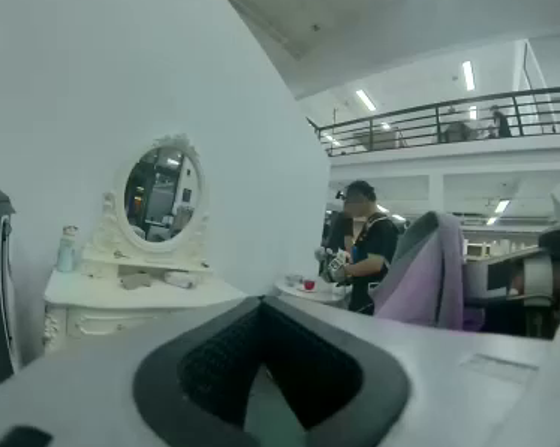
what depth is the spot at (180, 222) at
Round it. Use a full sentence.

The distance between the camera and the spot at (180, 222) comes out to 4 feet.

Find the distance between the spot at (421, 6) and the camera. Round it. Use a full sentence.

The camera depth at the spot at (421, 6) is 9 feet.

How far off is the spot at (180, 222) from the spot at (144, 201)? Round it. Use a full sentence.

distance from the spot at (144, 201) to the spot at (180, 222) is roughly 1 foot

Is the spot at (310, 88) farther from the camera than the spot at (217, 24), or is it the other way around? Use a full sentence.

Between the spot at (310, 88) and the spot at (217, 24), the object deeper in the scene is the spot at (310, 88).

